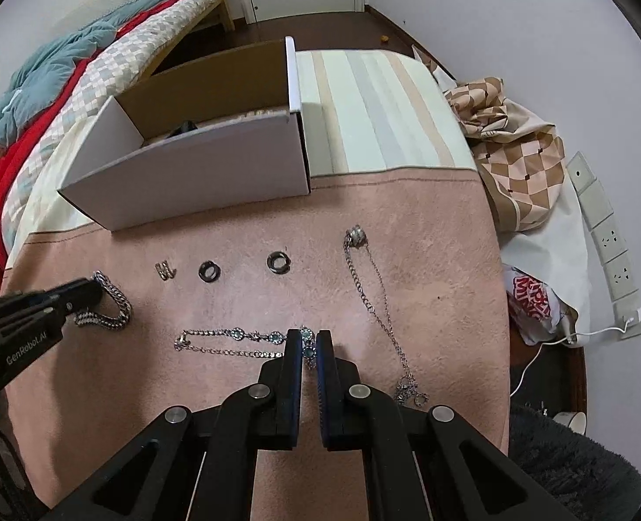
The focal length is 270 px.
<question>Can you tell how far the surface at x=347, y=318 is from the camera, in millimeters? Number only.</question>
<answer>149</answer>
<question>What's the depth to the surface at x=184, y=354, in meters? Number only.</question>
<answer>0.14</answer>
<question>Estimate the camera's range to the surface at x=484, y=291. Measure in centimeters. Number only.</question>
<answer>15</answer>
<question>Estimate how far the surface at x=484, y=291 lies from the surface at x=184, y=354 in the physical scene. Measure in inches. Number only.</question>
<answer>8</answer>
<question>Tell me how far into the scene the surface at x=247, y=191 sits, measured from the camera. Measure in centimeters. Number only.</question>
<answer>17</answer>
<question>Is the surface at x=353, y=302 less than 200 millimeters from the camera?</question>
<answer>yep</answer>
